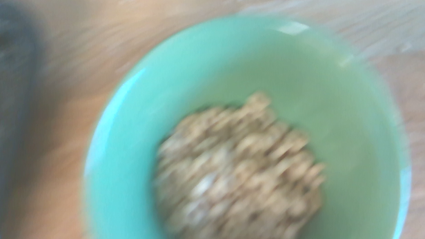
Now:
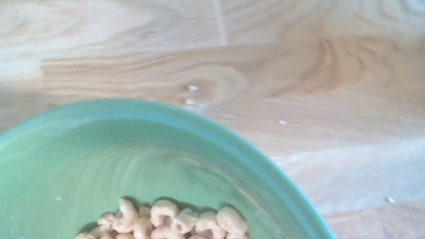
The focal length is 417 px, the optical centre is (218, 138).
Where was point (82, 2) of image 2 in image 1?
out of view
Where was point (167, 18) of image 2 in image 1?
out of view
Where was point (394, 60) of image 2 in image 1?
out of view
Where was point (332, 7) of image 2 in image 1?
out of view
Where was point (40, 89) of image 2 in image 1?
out of view
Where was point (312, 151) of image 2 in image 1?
out of view
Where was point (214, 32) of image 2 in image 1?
out of view
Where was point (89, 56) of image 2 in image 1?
out of view
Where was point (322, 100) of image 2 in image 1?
out of view
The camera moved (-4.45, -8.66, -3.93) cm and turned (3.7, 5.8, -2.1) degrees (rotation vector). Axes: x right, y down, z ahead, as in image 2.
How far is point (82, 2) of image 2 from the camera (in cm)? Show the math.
Same point in image 1: out of view, so can't triangulate
Depth by eye ≈ 34.1 cm
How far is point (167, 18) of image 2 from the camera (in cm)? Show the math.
Same point in image 1: out of view, so can't triangulate
Depth by eye ≈ 34.9 cm
